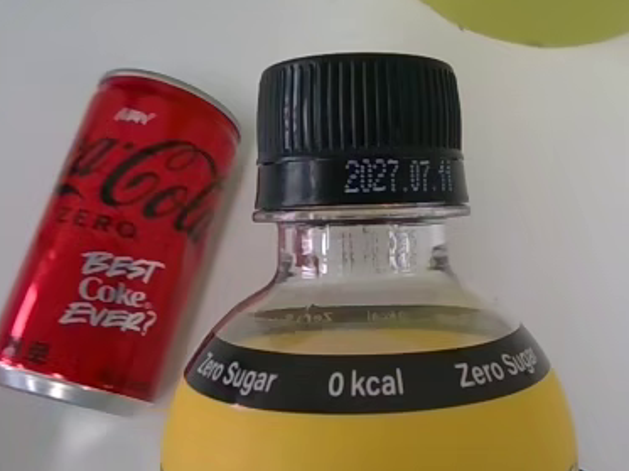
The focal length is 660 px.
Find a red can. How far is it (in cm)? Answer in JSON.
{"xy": [102, 292], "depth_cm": 19.4}
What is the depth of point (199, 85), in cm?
27.4
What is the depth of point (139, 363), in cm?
20.0
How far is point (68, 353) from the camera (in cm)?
18.7
